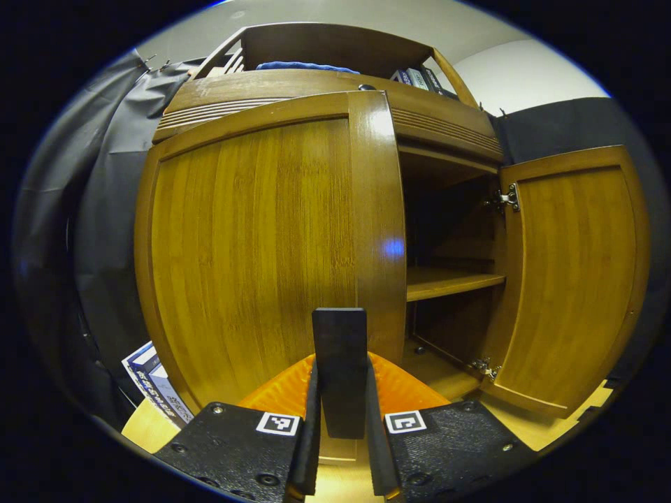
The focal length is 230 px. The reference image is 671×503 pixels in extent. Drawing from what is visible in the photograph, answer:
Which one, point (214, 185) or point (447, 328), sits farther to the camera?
point (447, 328)

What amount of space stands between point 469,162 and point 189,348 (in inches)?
17.20

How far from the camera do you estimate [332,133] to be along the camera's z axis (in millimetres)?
140

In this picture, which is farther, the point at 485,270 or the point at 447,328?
the point at 447,328

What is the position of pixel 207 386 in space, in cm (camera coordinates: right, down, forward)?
(-14.1, 16.7, 17.2)

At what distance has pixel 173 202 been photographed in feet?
0.535

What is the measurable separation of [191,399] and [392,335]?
10.54 inches

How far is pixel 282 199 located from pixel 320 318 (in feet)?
0.316

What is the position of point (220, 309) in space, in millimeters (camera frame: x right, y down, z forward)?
(-98, 55, 167)

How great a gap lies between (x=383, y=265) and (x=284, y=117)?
14.5 centimetres

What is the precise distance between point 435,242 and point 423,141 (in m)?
0.313

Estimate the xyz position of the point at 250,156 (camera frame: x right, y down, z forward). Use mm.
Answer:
(-66, -84, 151)

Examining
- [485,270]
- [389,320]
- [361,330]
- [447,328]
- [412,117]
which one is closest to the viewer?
[361,330]

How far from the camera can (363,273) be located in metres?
0.144

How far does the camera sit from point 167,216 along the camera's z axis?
0.164 meters

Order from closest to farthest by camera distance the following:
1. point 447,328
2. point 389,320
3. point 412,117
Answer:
point 389,320 → point 412,117 → point 447,328

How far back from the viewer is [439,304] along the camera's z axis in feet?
1.621

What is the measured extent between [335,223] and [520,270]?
0.316 m

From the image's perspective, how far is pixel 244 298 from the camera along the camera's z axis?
16.5cm

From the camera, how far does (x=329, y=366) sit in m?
0.110

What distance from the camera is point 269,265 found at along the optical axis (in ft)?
0.525

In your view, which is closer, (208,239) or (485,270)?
(208,239)

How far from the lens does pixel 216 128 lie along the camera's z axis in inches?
5.76
